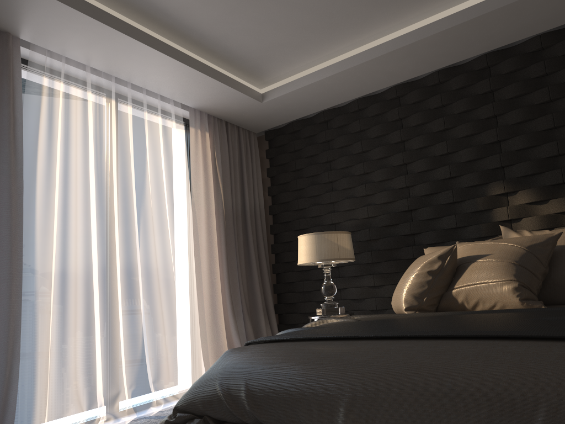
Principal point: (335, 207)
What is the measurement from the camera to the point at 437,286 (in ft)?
8.79

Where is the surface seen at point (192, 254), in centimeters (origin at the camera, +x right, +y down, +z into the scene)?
(-123, 41, 417)

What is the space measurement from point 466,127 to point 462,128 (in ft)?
0.14

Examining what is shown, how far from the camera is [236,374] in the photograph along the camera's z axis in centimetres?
202

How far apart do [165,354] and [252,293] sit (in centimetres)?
109

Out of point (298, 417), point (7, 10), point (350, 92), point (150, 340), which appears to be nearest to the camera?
point (298, 417)

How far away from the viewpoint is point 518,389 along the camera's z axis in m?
1.35

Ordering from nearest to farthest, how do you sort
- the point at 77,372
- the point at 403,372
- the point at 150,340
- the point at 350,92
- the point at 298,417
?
the point at 403,372
the point at 298,417
the point at 77,372
the point at 150,340
the point at 350,92

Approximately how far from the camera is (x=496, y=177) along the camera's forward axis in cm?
363

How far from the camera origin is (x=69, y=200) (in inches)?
126

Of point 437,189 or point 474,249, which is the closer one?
point 474,249

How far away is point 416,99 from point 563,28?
3.86 ft

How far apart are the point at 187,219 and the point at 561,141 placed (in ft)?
9.85

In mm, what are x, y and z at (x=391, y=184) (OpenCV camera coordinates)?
(478, -198, 4175)

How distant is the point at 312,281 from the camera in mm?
4590

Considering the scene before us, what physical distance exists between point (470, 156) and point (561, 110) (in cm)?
70

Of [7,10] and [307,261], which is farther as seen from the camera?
[307,261]

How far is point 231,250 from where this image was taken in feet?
14.7

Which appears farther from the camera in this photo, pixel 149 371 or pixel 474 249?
pixel 149 371

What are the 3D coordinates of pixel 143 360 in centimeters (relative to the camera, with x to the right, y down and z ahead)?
(-139, 110, 350)

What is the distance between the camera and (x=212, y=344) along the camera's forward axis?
4148 mm

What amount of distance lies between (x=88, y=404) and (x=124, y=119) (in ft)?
6.65

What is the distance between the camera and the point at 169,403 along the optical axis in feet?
12.2
